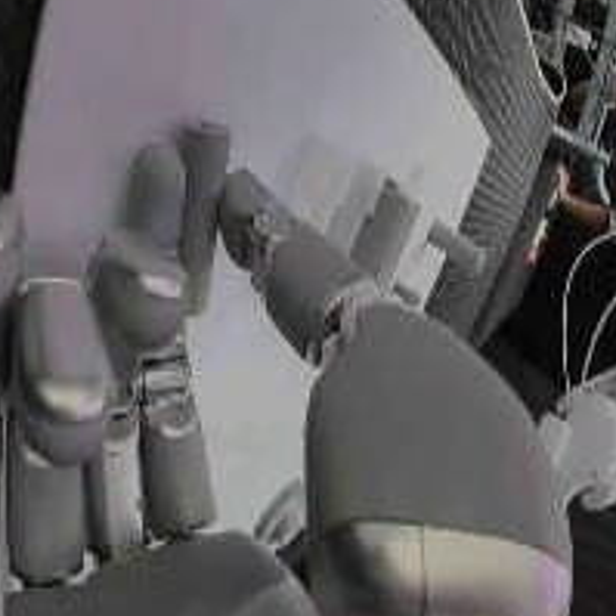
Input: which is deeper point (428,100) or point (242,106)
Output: Point (428,100).
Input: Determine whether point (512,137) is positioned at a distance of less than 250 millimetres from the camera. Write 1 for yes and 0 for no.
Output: 0
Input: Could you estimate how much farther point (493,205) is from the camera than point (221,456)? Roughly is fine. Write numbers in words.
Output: Two hundred eighty millimetres.
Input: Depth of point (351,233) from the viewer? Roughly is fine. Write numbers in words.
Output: Two hundred twenty-two millimetres.
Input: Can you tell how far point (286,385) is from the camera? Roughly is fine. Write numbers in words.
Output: Two hundred forty-five millimetres.
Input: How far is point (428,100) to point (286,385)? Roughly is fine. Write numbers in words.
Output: One hundred sixty millimetres.
